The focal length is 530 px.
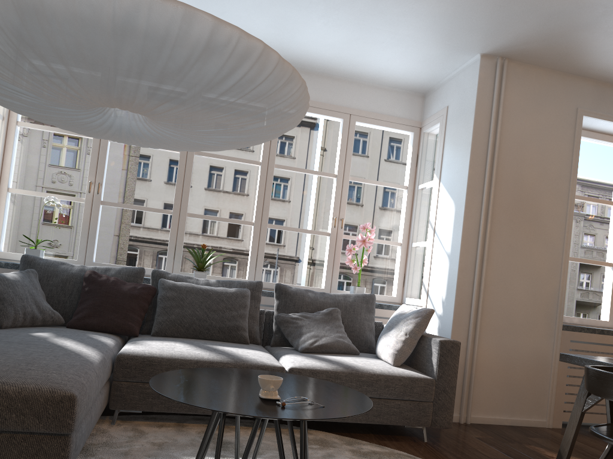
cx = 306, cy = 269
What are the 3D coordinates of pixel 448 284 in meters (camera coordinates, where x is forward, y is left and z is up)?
(4.09, -1.10, -0.12)

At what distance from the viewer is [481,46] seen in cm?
391

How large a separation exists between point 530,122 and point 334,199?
1.69 metres

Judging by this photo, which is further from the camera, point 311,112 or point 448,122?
point 311,112

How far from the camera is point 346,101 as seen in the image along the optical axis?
4.77 metres

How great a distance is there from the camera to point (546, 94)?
4156 millimetres

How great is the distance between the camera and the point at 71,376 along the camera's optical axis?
2097 millimetres

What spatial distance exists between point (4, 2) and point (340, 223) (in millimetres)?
3510

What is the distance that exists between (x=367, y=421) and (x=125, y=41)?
2466 millimetres

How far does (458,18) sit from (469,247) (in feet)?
5.23

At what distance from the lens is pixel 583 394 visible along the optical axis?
2.81 m

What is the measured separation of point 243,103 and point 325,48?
8.76 ft

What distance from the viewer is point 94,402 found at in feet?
7.98

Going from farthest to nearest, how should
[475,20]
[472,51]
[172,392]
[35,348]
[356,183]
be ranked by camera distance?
1. [356,183]
2. [472,51]
3. [475,20]
4. [35,348]
5. [172,392]

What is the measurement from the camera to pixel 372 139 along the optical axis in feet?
180

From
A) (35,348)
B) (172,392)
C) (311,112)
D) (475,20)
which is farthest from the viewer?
(311,112)

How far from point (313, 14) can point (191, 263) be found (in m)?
56.2

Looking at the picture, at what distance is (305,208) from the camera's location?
57.9m

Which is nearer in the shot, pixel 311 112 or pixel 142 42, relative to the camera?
pixel 142 42

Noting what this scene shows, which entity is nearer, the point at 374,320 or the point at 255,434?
the point at 255,434

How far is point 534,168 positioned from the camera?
4.13 metres

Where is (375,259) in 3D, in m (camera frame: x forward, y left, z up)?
(54.13, -7.01, 0.98)

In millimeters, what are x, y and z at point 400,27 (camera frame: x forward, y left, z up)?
(3764, -666, 1719)
